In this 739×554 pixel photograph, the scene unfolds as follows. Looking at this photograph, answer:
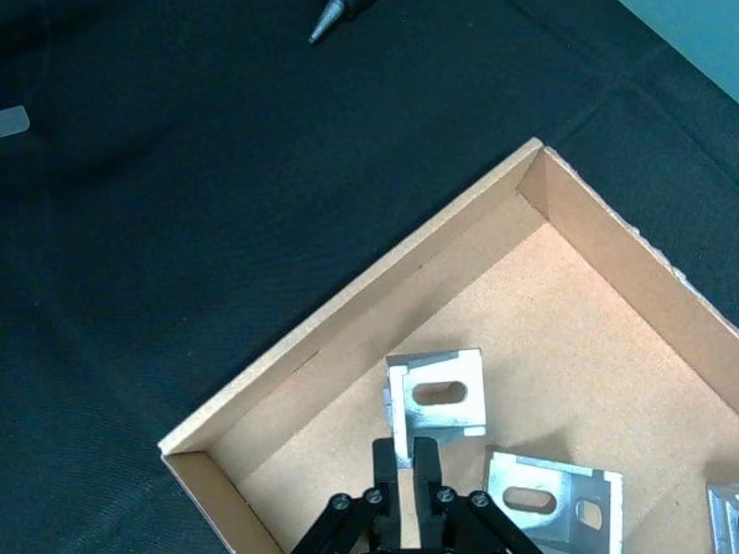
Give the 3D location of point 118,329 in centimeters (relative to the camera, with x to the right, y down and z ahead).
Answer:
(-11.8, 2.5, 22.8)

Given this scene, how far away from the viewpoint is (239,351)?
0.745ft

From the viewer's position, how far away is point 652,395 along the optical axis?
224mm

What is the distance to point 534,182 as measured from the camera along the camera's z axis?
23.3cm

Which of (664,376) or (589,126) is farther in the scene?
(589,126)

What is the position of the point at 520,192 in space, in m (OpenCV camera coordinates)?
(0.077, -0.043, 0.248)

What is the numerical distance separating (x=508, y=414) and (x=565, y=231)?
93mm

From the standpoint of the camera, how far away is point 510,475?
8.26 inches

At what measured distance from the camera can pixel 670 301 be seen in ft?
0.690

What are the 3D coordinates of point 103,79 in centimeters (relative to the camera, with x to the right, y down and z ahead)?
(-14.4, -10.7, 26.2)

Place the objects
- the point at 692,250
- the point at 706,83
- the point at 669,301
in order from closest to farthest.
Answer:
the point at 669,301
the point at 692,250
the point at 706,83

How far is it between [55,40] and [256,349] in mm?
209

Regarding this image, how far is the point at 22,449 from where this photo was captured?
213 millimetres

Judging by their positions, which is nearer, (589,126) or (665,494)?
(665,494)

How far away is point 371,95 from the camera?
0.864 ft

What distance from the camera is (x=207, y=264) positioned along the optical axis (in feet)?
0.779

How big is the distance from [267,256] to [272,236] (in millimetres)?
10

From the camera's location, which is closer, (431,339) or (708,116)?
(431,339)

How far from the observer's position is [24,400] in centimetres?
21.9

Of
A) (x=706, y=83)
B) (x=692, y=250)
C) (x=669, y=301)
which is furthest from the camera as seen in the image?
(x=706, y=83)

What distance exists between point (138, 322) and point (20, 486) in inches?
3.32

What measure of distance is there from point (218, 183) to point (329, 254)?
6.9cm

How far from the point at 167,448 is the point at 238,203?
4.79 inches
